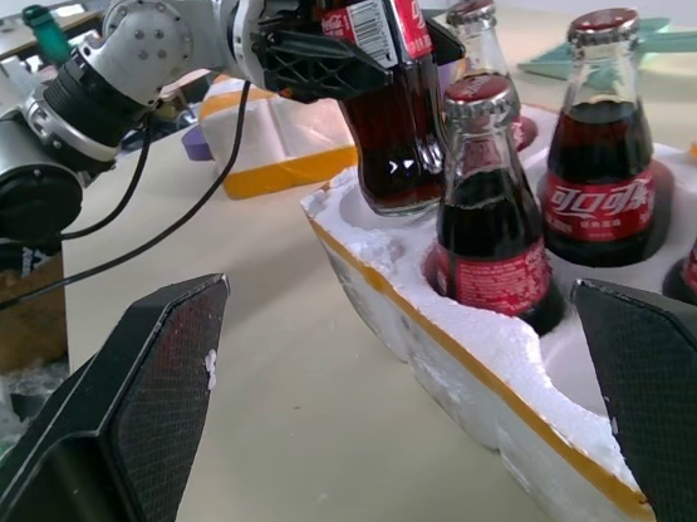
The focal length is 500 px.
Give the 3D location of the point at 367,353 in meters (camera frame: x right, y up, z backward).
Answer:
(0.013, -0.064, -0.345)

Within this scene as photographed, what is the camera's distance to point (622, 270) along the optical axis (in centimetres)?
24.4

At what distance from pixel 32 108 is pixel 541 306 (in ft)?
1.108

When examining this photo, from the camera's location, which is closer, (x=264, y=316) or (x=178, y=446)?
(x=178, y=446)

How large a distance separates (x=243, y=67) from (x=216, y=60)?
0.040 meters

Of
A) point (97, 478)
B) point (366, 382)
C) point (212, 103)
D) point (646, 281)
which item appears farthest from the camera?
point (212, 103)

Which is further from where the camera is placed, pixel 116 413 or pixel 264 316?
pixel 264 316

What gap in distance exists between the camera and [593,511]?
18.8cm

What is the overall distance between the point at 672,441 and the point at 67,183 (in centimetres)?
35.7

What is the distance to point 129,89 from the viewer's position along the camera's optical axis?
1.035ft

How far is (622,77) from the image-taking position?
8.43 inches

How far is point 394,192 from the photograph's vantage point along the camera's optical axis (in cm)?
28.9

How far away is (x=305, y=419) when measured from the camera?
12.48 inches

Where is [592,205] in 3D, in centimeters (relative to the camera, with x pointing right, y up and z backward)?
(11.3, 2.6, -23.3)

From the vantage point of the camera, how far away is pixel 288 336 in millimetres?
376

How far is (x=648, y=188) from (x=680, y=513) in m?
0.196

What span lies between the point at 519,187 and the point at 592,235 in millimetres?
55

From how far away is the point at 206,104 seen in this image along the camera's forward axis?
1.701ft

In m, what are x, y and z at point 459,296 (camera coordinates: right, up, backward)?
(0.053, -0.017, -0.240)

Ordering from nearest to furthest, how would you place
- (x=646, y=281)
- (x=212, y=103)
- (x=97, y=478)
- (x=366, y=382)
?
(x=97, y=478) → (x=646, y=281) → (x=366, y=382) → (x=212, y=103)

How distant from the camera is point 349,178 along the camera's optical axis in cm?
33.3

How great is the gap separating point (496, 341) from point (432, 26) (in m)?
0.177

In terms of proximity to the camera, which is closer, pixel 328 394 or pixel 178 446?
pixel 178 446
